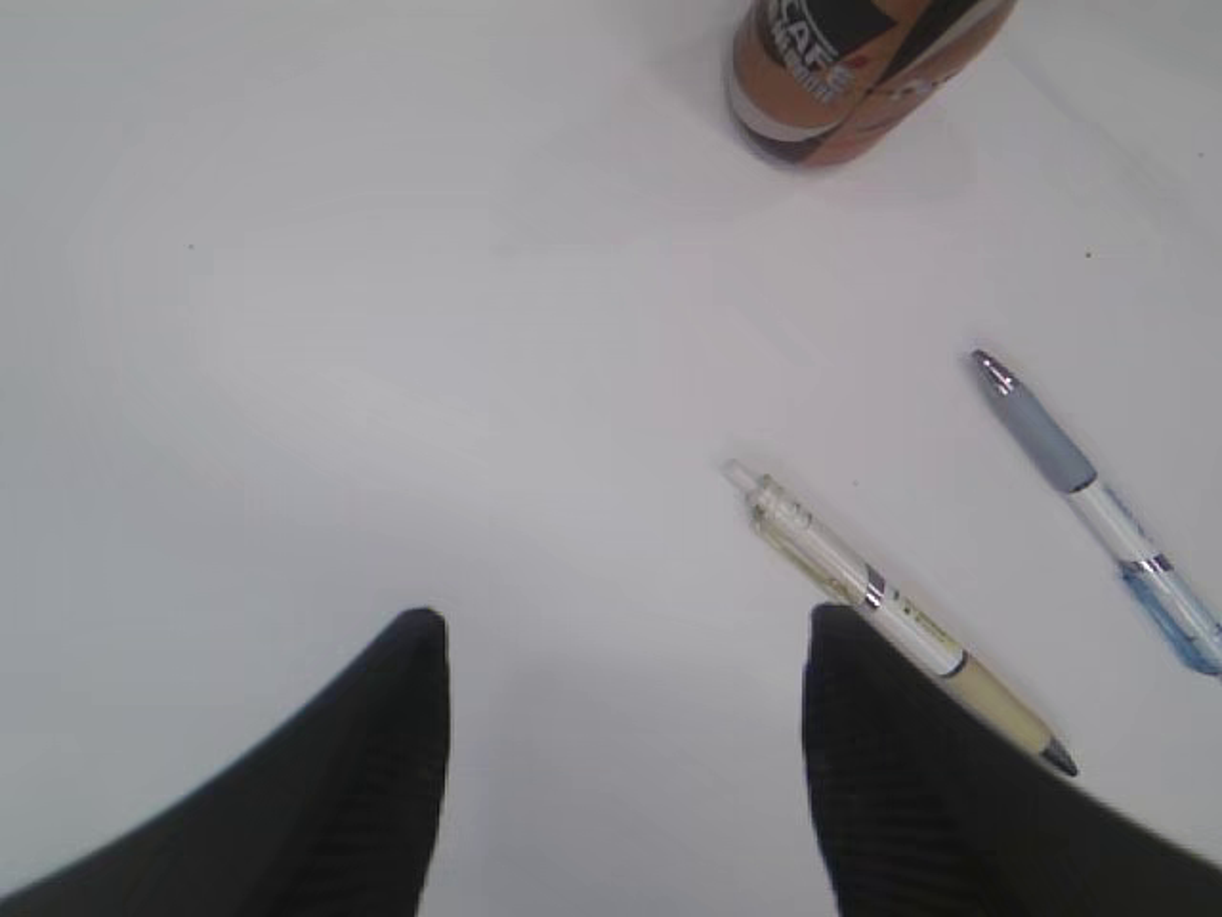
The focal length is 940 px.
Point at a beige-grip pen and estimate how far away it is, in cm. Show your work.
Position in the image: (783, 520)
Opposite edges: (724, 470), (1072, 774)
Size in pixels = sqrt((1072 - 724)^2 + (774 - 470)^2) = 462 px
Physical size ≈ 14.9 cm
Distance = focal length * physical size / size in pixels = 940 * 14.9 / 462 = 30.3 cm
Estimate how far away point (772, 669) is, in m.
0.298
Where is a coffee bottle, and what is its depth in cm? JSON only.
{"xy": [829, 71], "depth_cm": 25.0}
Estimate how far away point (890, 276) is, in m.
0.316
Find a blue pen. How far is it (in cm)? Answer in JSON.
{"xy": [1190, 625], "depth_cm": 31.5}
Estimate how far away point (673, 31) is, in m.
0.309
